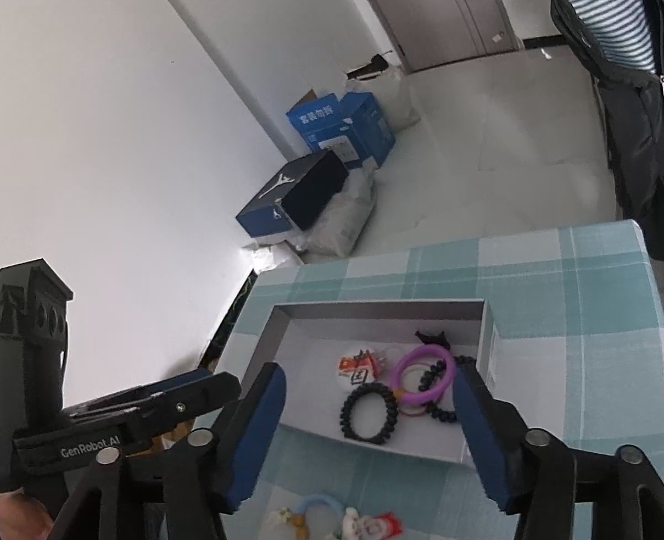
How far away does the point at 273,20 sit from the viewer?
127.4cm

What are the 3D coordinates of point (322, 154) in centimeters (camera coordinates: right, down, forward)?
(-3.9, -40.7, 114.7)

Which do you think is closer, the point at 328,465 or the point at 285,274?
the point at 328,465

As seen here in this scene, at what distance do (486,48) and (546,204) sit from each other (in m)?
1.65

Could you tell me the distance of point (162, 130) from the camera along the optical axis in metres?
0.95

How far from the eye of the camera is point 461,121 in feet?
4.30

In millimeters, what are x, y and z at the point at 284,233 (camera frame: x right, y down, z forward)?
(-157, -118, 1097)

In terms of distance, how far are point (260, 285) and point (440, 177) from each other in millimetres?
898

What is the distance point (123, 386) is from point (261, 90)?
1218 millimetres

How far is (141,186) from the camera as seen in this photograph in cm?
91.4

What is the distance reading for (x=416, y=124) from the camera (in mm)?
1481

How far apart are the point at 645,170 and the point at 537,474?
38.4cm

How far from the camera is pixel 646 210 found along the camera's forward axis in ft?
0.86

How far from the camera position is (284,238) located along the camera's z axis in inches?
44.10

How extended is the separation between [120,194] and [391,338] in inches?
37.62

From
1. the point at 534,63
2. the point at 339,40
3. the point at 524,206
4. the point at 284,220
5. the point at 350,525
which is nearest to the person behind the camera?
the point at 350,525

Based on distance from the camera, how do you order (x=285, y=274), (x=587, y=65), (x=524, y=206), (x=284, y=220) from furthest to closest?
(x=284, y=220) → (x=524, y=206) → (x=285, y=274) → (x=587, y=65)

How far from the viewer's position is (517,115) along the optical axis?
113.6cm

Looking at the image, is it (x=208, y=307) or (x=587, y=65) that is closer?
(x=587, y=65)

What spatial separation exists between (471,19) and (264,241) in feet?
6.34

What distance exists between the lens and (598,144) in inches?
31.54

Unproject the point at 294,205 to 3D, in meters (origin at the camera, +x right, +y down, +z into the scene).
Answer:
(-0.117, -0.199, 1.030)

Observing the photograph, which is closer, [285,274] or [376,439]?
[376,439]
